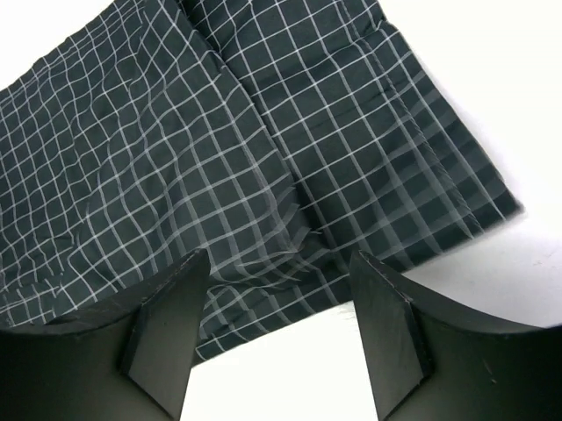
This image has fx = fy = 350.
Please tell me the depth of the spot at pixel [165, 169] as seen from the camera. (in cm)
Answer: 24.7
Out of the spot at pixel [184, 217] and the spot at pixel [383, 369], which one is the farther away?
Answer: spot at pixel [184, 217]
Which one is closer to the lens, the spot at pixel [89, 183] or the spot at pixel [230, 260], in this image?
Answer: spot at pixel [230, 260]
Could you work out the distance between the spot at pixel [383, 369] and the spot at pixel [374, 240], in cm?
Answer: 11.2
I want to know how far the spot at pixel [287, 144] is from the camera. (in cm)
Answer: 22.4
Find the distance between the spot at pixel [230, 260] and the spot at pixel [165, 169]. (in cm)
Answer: 8.4
